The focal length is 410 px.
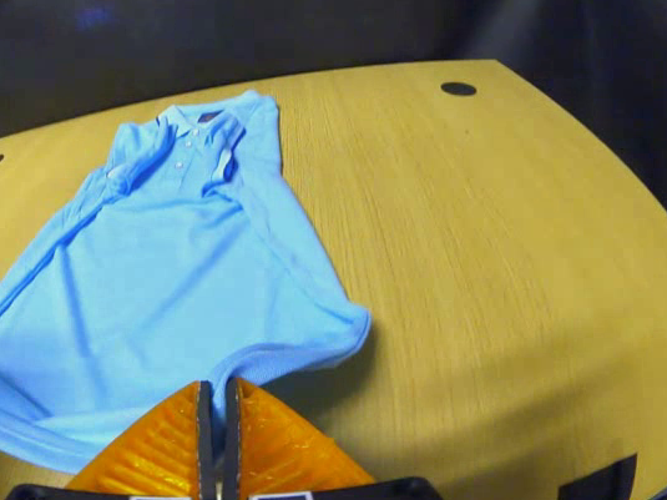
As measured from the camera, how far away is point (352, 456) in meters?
0.210

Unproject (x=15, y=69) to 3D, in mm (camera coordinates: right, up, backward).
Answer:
(-556, 379, -479)

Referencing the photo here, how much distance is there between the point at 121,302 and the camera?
296mm

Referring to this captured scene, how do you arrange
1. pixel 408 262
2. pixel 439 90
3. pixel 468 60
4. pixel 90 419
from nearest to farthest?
1. pixel 90 419
2. pixel 408 262
3. pixel 439 90
4. pixel 468 60

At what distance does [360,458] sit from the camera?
20.9 centimetres

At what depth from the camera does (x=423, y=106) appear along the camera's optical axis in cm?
51.1

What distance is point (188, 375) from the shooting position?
9.93 inches

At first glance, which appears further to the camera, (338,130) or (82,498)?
(338,130)

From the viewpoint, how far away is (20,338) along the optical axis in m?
0.259

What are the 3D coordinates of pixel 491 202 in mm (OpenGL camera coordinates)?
(157, 47, -363)

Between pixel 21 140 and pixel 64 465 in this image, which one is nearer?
pixel 64 465

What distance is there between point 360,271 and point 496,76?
51.6 centimetres

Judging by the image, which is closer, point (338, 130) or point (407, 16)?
point (338, 130)

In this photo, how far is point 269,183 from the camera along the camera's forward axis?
385 mm

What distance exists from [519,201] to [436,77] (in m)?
0.344

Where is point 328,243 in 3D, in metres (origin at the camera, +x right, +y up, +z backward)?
(-0.004, 0.006, -0.336)

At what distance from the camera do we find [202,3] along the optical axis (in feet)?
1.629

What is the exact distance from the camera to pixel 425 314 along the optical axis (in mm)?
281

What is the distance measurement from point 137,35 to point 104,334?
56.0 centimetres

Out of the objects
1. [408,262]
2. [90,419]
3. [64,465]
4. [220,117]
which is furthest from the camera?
[220,117]

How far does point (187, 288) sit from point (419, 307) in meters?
0.184

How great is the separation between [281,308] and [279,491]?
21.5cm

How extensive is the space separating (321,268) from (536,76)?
74.3 centimetres
